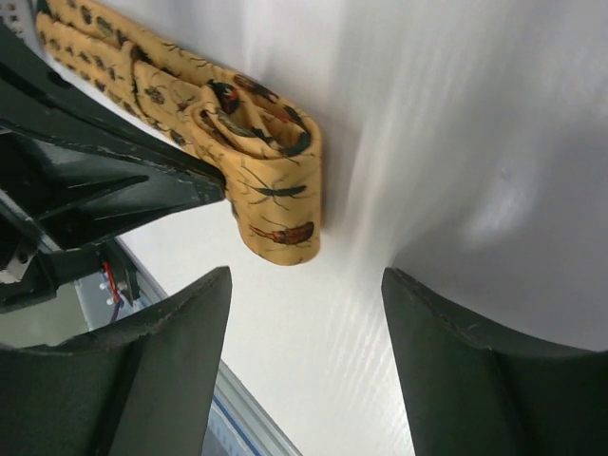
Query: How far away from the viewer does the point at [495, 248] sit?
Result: About 13.5 centimetres.
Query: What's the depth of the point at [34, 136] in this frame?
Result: About 14.8 centimetres.
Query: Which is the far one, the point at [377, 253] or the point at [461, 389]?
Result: The point at [377, 253].
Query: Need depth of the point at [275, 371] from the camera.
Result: About 28.4 centimetres.
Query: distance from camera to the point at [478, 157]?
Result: About 12.9 centimetres.
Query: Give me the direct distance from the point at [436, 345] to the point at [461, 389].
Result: About 1.7 centimetres.
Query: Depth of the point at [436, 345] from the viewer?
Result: About 9.7 centimetres.
